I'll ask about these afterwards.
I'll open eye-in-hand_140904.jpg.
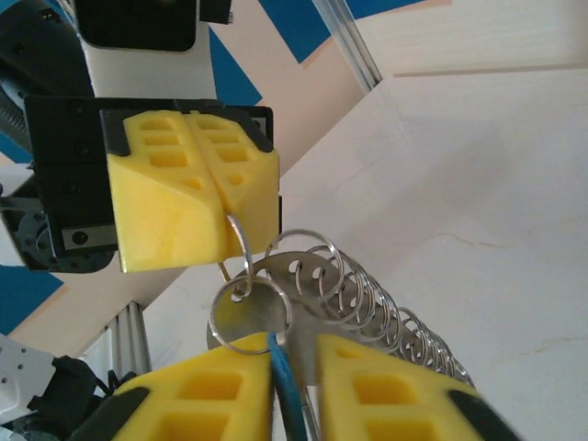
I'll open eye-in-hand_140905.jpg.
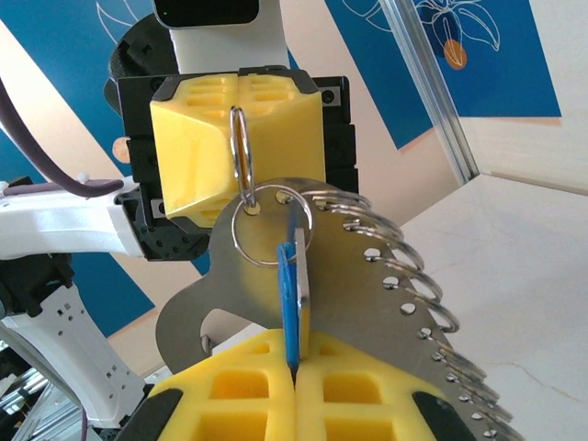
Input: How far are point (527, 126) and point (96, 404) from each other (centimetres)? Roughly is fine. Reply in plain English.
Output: 78 cm or so.
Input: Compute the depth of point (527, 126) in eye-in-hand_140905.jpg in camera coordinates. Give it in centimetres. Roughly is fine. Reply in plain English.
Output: About 62 cm from the camera.
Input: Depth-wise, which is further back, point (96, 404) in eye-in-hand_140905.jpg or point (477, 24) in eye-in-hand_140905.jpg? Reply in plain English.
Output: Point (477, 24) in eye-in-hand_140905.jpg.
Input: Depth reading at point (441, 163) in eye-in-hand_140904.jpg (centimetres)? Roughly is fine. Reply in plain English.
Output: That's 49 cm.
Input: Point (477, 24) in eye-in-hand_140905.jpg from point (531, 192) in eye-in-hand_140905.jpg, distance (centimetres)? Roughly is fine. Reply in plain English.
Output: Straight line: 31 cm.
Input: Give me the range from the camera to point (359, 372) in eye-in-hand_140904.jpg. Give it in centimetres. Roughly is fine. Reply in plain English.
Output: 7 cm.
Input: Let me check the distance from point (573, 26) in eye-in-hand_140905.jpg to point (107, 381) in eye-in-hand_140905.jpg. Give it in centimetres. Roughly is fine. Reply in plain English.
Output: 75 cm or so.
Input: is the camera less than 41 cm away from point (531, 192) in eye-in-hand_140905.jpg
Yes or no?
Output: No
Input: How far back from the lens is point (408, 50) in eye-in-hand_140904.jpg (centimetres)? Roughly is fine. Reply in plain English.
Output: Looks like 70 cm.
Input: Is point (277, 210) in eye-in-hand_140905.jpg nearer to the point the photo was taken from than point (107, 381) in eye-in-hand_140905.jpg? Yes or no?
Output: Yes
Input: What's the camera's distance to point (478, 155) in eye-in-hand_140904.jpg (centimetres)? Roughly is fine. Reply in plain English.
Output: It's about 46 cm away.
